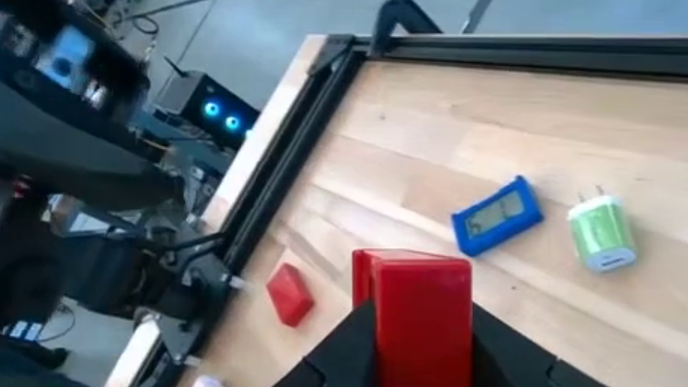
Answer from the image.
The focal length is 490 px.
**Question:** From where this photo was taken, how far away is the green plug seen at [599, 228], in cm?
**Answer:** 28.1 cm

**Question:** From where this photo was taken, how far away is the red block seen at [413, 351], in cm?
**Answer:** 8.3 cm

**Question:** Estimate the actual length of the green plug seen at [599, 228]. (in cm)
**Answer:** 4.3 cm

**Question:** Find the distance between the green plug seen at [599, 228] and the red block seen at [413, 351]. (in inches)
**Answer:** 9.3 in

